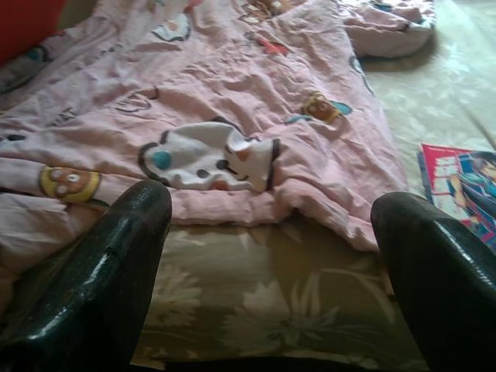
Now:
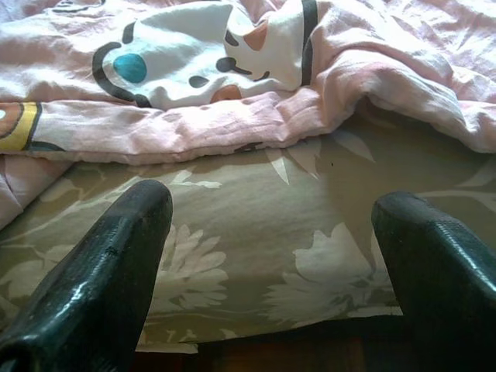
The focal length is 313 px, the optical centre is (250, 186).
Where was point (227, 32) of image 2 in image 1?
[226, 144]
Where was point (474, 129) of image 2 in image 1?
[353, 236]
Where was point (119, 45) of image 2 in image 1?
[157, 145]
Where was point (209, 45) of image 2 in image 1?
[214, 149]
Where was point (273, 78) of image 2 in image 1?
[249, 182]
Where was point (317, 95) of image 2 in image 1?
[272, 199]
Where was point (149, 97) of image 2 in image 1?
[170, 180]
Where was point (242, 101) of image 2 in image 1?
[227, 192]
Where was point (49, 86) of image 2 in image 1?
[108, 164]
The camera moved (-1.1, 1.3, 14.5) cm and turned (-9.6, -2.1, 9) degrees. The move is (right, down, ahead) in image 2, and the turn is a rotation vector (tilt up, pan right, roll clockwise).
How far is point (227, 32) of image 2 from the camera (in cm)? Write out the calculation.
Match in image 1: (226, 144)
Lens distortion: small
Without the rotation = (226, 144) rotated by (9.6, 2.1, -9) degrees = (226, 93)
Parallax in y = 93 − 32 = 61 px
Pixels from centre = 93 − 186 = -93 px
Depth = (focal length × move down − pixels from centre × move ahead) ÷ parallax = (313 × 1.3 − (-93) × 14.5) ÷ 61 = (406.9 − (-1348.5)) ÷ 61 = 1755.4 ÷ 61 = 28.8 cm
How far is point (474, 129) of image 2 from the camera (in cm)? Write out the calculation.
Match in image 1: (353, 236)
Lens distortion: small
Without the rotation = (353, 236) rotated by (9.6, 2.1, -9) degrees = (367, 166)
Parallax in x = 367 − 474 = -107 px
Pixels from centre = 367 − 250 = 117 px
Depth = (focal length × move right − pixels from centre × move ahead) ÷ parallax = (313 × (-1.1) − 117 × 14.5) ÷ (-107) = (-344.3 − 1696.5) ÷ (-107) = -2040.8 ÷ (-107) = 19.1 cm
